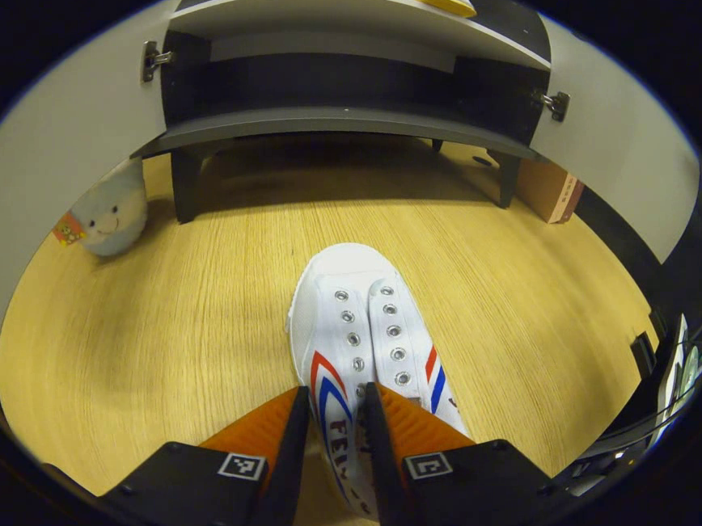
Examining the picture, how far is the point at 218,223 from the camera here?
0.271 m

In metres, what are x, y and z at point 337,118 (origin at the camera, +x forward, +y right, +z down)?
(0.194, -0.010, -0.144)

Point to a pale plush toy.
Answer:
(109, 211)

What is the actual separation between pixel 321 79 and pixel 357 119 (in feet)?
0.916

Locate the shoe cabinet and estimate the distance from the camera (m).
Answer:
(337, 122), 0.196 m

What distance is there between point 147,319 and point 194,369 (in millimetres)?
76

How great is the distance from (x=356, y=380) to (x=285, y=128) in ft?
0.728

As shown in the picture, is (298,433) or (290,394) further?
(290,394)

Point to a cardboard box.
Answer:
(551, 192)

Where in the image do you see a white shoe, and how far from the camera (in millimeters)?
(352,321), 159 millimeters

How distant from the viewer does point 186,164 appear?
0.220m

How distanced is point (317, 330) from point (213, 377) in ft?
0.303

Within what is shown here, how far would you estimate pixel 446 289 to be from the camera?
0.771 ft

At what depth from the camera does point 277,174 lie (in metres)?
0.363

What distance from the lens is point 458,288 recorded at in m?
0.239

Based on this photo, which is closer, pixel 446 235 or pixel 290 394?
pixel 290 394

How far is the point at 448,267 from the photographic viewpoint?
0.844 feet

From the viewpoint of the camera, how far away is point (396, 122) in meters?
0.208

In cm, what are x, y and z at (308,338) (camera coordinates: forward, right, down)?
(15.1, -2.6, 5.3)

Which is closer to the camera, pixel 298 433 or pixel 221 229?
pixel 298 433

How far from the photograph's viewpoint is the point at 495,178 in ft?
1.546
